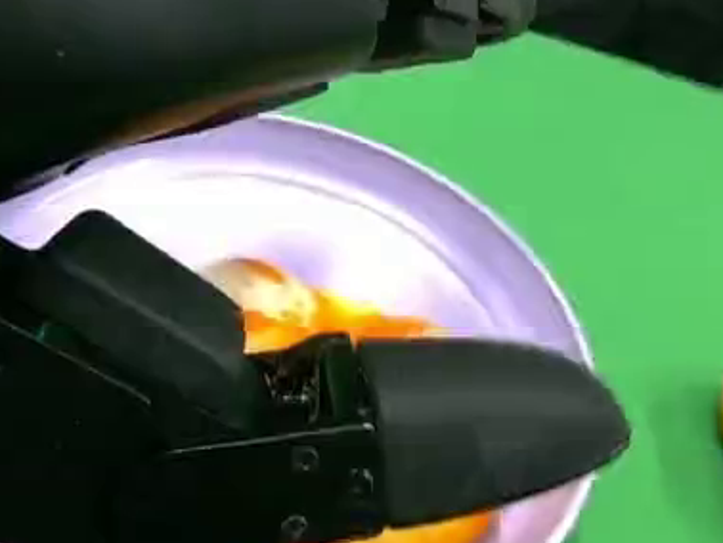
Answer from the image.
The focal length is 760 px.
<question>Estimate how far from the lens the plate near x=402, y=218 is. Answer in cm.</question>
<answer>29.6 centimeters</answer>
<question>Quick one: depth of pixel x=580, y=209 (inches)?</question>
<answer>14.1 inches</answer>
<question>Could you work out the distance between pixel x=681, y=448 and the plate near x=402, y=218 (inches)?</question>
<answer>5.2 inches</answer>
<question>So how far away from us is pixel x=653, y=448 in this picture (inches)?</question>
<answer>9.8 inches</answer>
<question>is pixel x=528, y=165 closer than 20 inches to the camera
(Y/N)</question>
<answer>Y</answer>
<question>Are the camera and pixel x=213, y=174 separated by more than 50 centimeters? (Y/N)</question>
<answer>N</answer>
